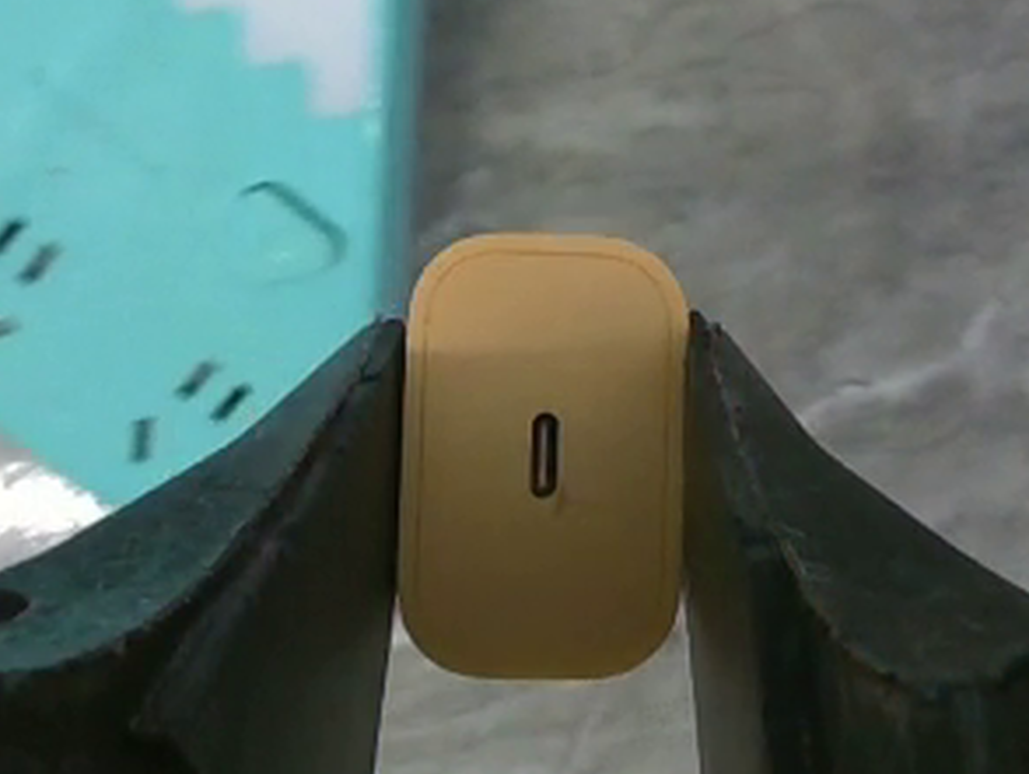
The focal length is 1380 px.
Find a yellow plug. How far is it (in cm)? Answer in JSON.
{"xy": [544, 432], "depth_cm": 13.4}
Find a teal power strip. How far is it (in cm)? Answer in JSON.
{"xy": [47, 92], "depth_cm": 19.6}
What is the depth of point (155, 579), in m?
0.082
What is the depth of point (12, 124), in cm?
19.8
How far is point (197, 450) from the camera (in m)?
0.214
